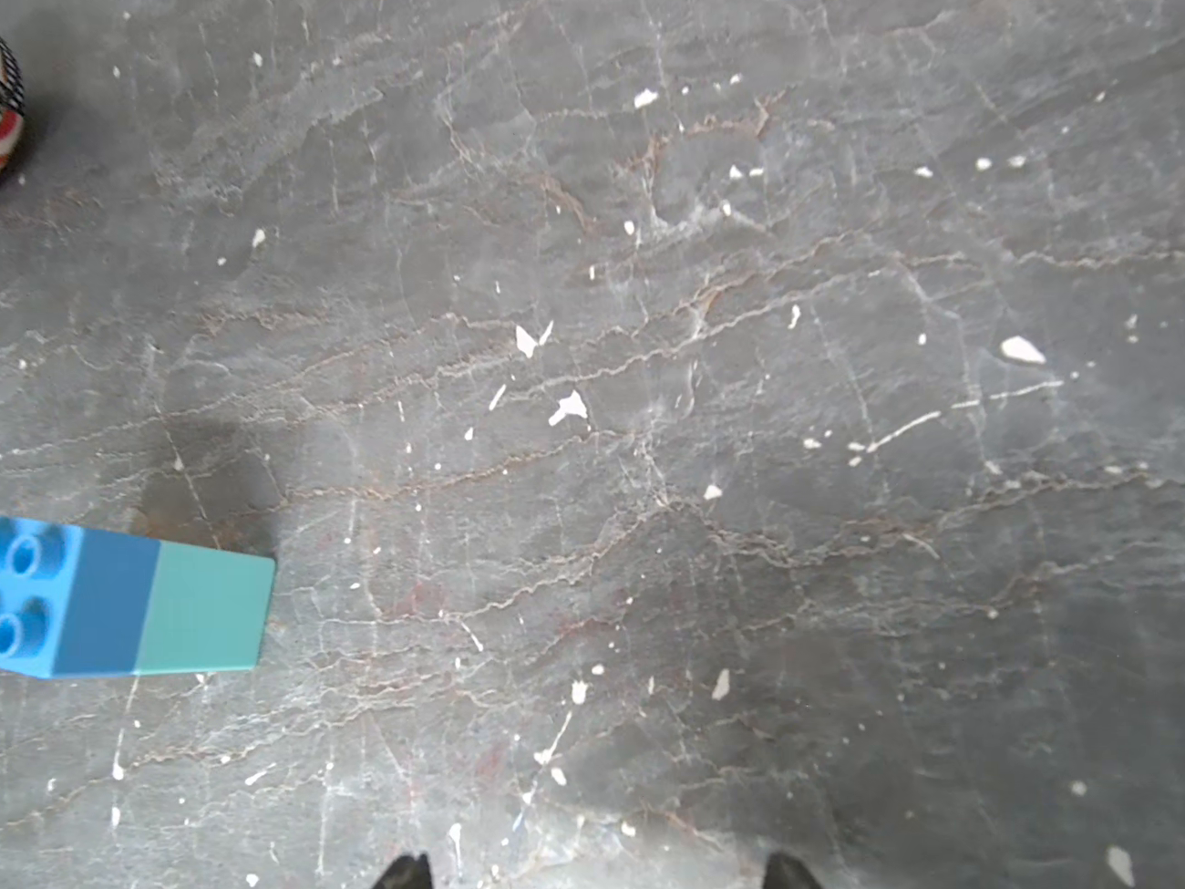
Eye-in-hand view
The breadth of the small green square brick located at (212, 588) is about 0.032 m.
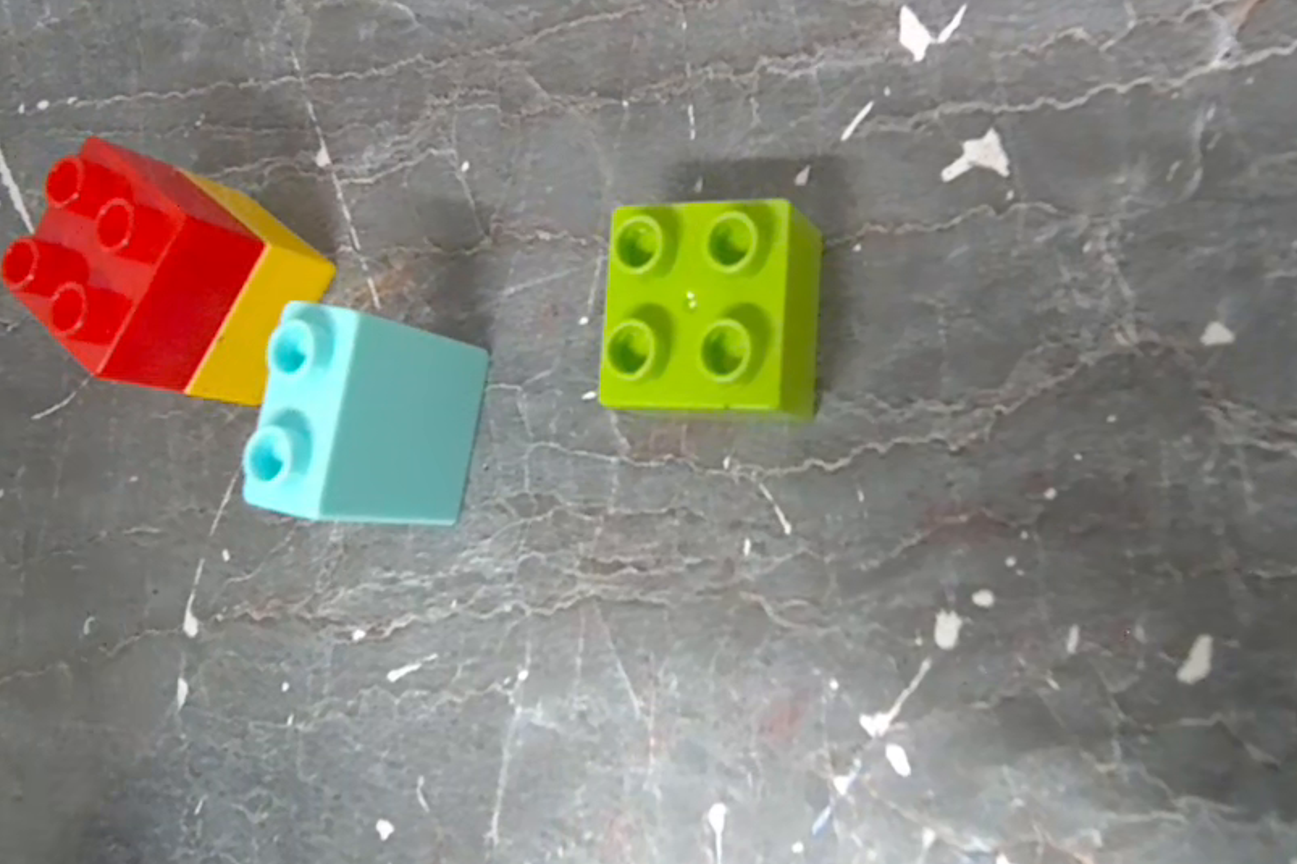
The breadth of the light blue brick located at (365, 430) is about 0.037 m.
